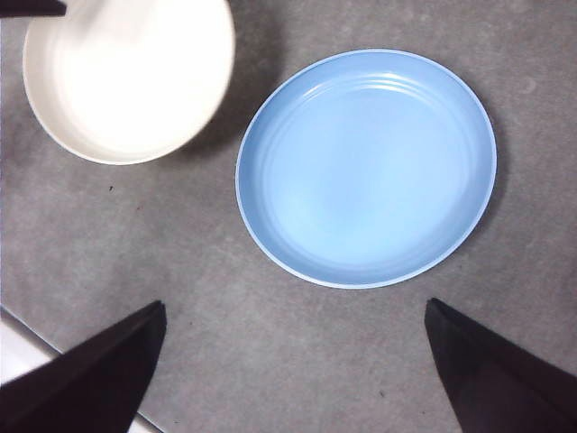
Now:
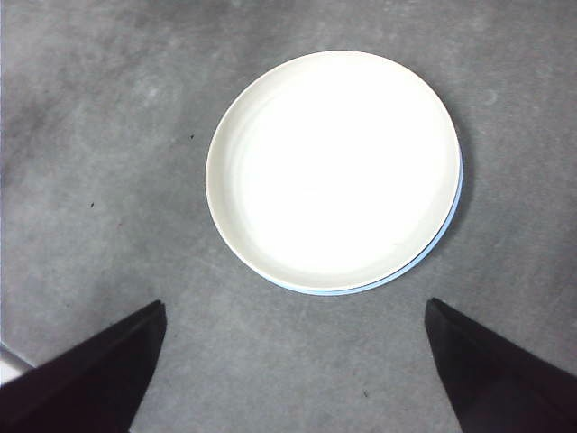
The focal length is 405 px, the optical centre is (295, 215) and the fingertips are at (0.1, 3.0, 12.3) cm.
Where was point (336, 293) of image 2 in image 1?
[355, 287]
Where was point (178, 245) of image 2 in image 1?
[195, 232]
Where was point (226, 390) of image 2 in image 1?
[240, 380]
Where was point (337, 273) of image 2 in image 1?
[360, 267]
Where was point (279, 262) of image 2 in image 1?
[297, 253]
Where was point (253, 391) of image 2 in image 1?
[267, 384]
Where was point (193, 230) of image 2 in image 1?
[210, 217]
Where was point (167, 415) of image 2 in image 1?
[180, 402]
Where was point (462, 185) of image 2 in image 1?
[495, 181]
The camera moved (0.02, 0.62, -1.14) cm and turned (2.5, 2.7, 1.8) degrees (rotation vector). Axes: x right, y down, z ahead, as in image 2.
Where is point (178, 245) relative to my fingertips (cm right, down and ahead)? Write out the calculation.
Same point in image 1: (195, 232)
Lens distortion: small
With the camera's turn undone = (195, 232) rotated by (-2.5, -2.7, -1.8) degrees = (175, 254)
Shift in y = 254 - 245 = 9 px, too small to triangulate
Depth: about 37.0 cm
Right of the camera = (x - centre x) * depth / focal length = (178 - 295) * 37.0 / 405 = -10.7 cm
Down from the camera = (y - centre y) * depth / focal length = (245 - 215) * 37.0 / 405 = 2.7 cm
Offset = (right, down, depth) - fingertips = (-10.7, 2.7, 37.0) - (0.1, 3.0, 12.3) = (-10.8, -0.3, 24.7) cm
If I closed now, would that point be between the fingertips? no
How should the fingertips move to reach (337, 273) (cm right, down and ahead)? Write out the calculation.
Same point in image 1: (360, 267)
Lens distortion: small
With the camera's turn undone = (360, 267) rotated by (-2.5, -2.7, -1.8) degrees = (343, 283)
Shift in y = 283 - 273 = 10 px
Pixels from centre = 283 - 215 = 68 px
Depth = (focal length * move down - pixels from centre * move ahead) / shift = (405 * 0.62 - 68 * (-1.14)) / 10 = (251.1 - (-77.52)) / 10 = 328.62 / 10 = 32.9 cm
Right of the camera = (x - centre x) * depth / focal length = (337 - 295) * 32.9 / 405 = 3.4 cm
Down from the camera = (y - centre y) * depth / focal length = (273 - 215) * 32.9 / 405 = 4.7 cm
Offset = (right, down, depth) - fingertips = (3.4, 4.7, 32.9) - (0.1, 3.0, 12.3) = (3.3, 1.7, 20.6) cm
If I closed now, would that point be between the fingertips? no
